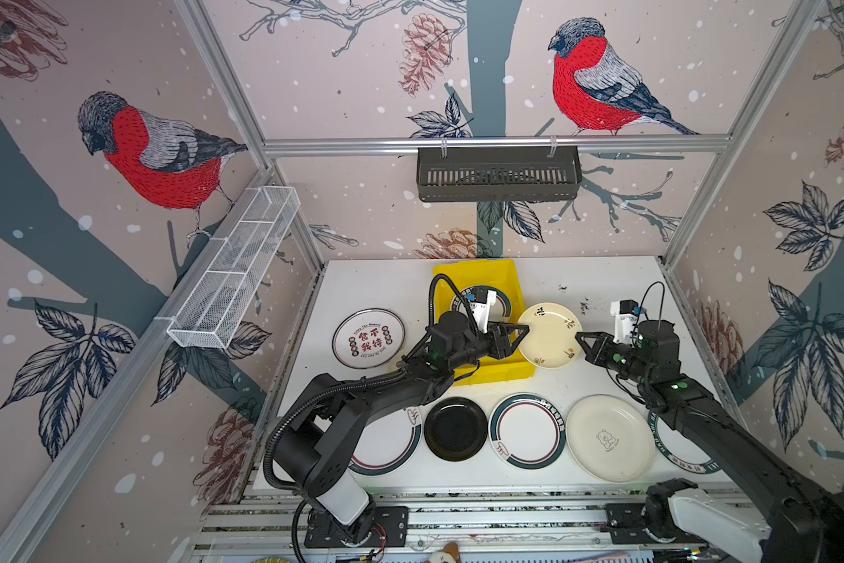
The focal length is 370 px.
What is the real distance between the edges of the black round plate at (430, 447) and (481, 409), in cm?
14.6
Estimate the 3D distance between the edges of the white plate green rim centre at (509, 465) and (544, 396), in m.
0.18
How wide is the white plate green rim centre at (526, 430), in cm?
17.6
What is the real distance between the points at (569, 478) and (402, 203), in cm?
86.9
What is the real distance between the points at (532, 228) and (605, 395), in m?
0.57
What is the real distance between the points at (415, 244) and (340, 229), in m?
0.24
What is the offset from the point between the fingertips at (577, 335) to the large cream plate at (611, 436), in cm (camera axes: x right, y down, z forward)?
8.7, 24.0, 3.1
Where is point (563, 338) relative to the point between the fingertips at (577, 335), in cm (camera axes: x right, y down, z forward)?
-2.9, 0.8, 0.9
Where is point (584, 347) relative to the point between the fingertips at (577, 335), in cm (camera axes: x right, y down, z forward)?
0.4, 2.2, -3.7
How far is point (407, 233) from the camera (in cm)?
122.2
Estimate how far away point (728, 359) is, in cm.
99.4
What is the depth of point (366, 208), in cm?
113.9
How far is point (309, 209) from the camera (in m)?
1.13
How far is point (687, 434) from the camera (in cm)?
57.2
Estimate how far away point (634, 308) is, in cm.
75.1
